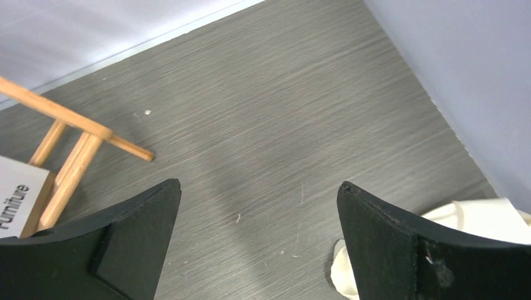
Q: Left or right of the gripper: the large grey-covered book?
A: left
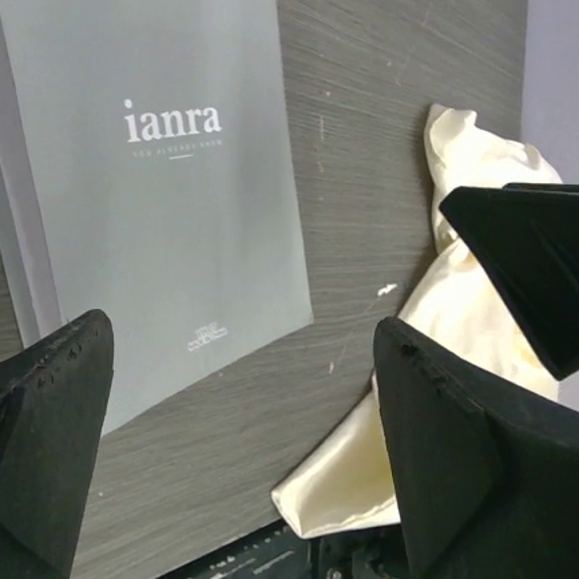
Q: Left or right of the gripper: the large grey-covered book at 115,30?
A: left
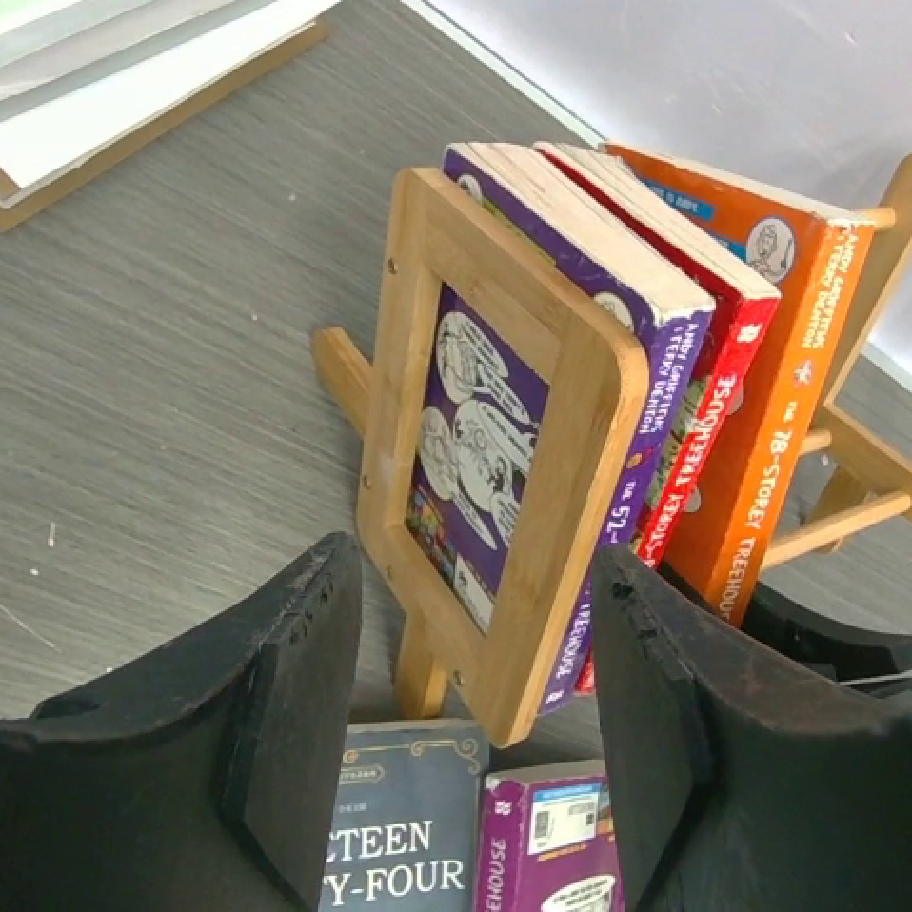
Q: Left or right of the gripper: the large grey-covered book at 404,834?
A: left
